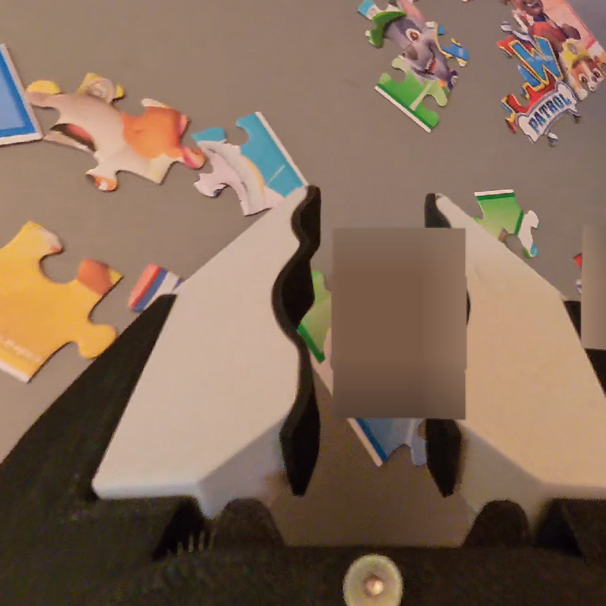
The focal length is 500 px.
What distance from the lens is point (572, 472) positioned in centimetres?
6.3

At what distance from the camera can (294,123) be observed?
0.715 ft

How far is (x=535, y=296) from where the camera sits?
90 mm

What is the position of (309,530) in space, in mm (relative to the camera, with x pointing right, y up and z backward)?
(4, -74, -176)

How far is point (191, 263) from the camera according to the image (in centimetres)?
18.6

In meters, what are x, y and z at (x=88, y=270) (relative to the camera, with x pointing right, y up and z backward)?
(-0.066, 0.012, -0.173)

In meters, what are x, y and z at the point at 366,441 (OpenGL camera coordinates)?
(0.026, -0.050, -0.190)

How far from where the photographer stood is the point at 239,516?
0.211 ft

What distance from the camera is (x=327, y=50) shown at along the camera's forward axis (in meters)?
0.236

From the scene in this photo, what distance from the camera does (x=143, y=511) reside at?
0.068m

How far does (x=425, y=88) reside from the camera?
10.00 inches

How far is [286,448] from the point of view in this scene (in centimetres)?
7.3
